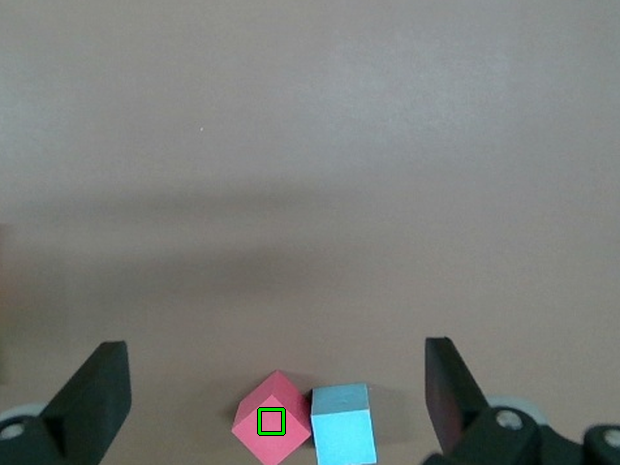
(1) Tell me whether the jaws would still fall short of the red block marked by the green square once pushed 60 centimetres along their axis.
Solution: No.
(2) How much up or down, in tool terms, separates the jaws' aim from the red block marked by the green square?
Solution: Down by 24.8 centimetres.
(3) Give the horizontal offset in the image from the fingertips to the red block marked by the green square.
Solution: Left by 2.8 centimetres.
